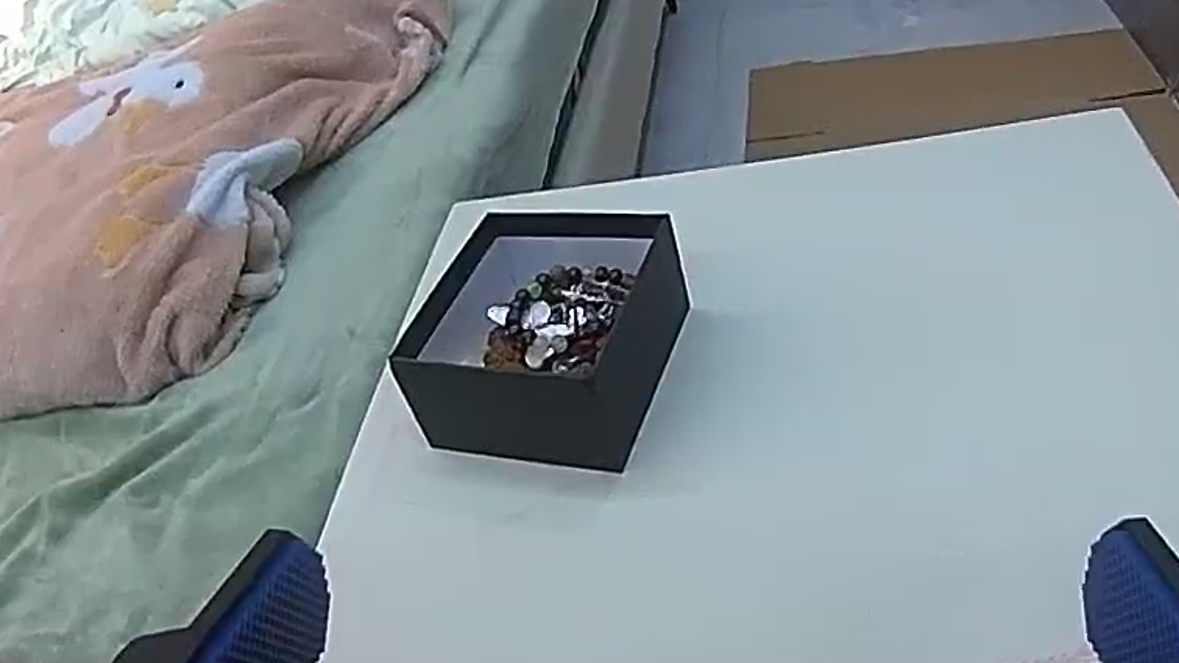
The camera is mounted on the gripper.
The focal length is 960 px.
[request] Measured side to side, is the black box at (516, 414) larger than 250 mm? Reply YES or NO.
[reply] NO.
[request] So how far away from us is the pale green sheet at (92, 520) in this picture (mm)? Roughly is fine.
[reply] 457 mm.
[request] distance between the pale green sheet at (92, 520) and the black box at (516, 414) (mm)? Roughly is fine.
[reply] 282 mm.
